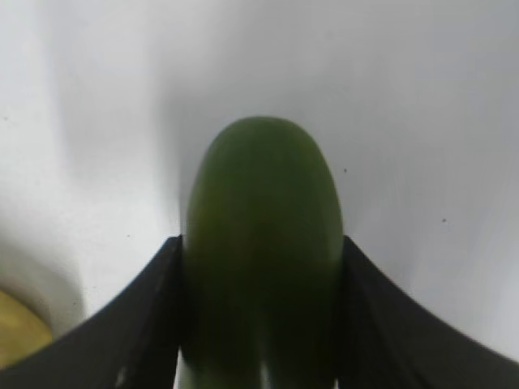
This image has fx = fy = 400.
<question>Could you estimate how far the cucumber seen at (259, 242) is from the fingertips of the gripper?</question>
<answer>Estimated at 3.7 cm.</answer>
